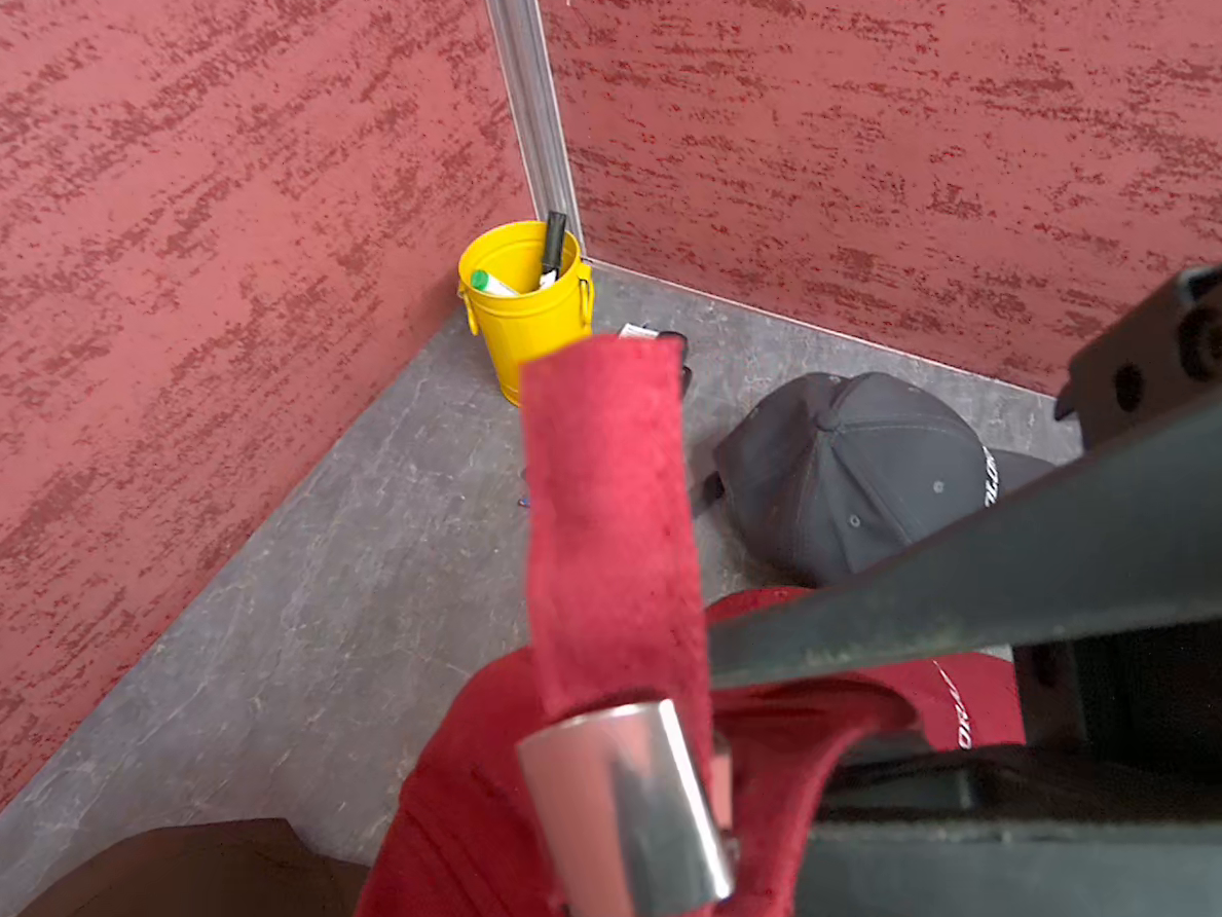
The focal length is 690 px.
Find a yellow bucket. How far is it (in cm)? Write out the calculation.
Pixel: (534, 322)
Edge pixels: (472, 332), (591, 273)
Size in pixels = √((591 − 472)² + (332 − 273)²) = 133 px
True size ≈ 10.7 cm
Depth = focal length × true size / size in pixels = 690 × 10.7 / 133 = 55.5 cm
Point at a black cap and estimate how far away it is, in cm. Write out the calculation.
Pixel: (850, 464)
Edge pixels: (734, 524), (952, 410)
Size in pixels = √((952 − 734)² + (524 − 410)²) = 246 px
True size ≈ 16.4 cm
Depth = focal length × true size / size in pixels = 690 × 16.4 / 246 = 46.0 cm
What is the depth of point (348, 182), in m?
0.545
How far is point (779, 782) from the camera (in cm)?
8.3
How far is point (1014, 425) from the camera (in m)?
0.580
